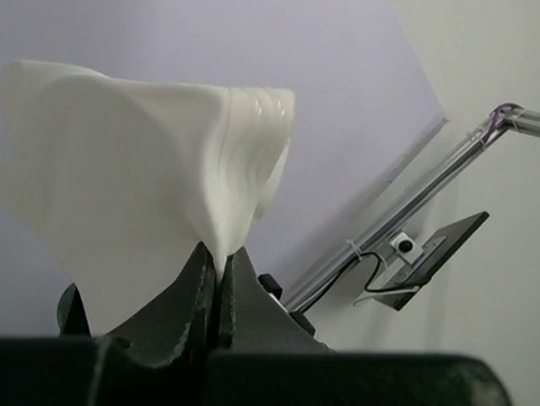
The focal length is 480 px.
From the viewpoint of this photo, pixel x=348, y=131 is 33.6 inches away.
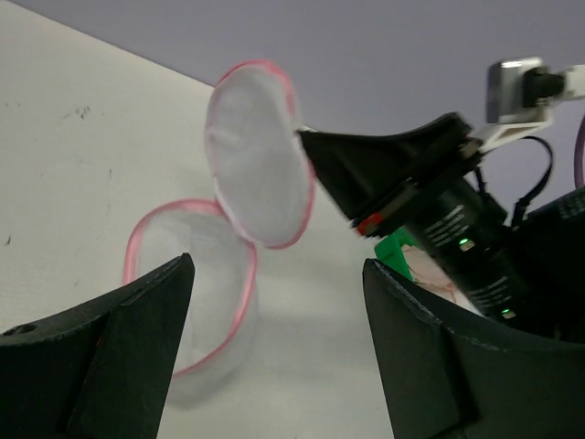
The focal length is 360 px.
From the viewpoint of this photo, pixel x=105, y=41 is 23.4 inches away.
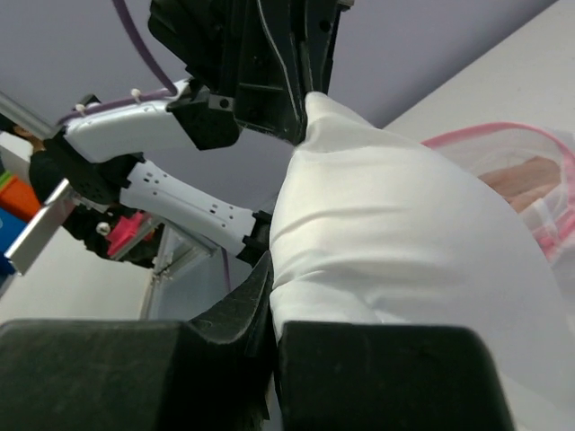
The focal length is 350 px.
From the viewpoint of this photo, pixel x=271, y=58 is 8.1 inches away.
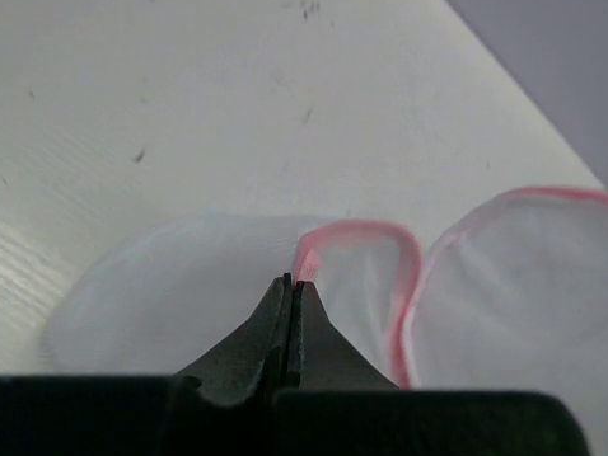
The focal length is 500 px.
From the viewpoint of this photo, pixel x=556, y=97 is 23.2 inches away.
